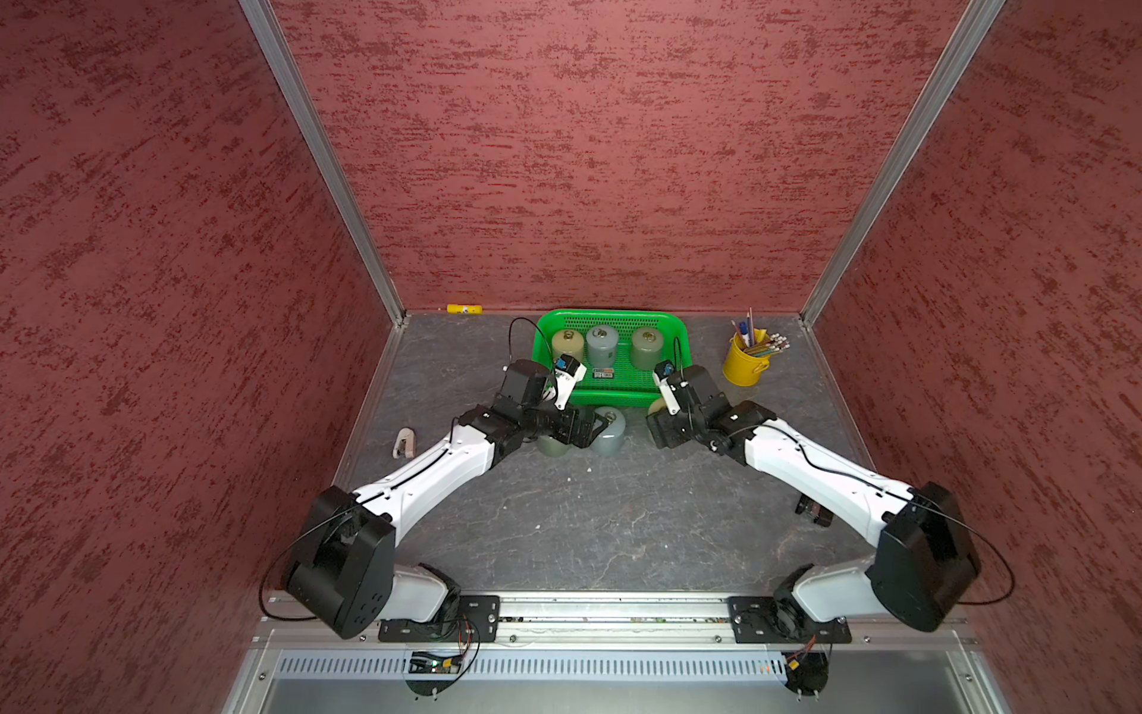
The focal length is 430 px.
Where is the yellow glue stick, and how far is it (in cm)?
(467, 309), 124.3 cm
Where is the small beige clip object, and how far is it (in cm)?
(405, 438), 96.0 cm
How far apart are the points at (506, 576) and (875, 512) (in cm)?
62.5
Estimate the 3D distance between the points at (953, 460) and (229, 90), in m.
1.381
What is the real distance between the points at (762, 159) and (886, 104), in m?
0.235
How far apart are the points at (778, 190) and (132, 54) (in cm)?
109.4
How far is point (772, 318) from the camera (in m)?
1.228
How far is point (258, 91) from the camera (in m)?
0.732
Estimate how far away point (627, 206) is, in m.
1.000
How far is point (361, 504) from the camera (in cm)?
44.8
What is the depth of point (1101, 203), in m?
0.562
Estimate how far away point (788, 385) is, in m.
1.088
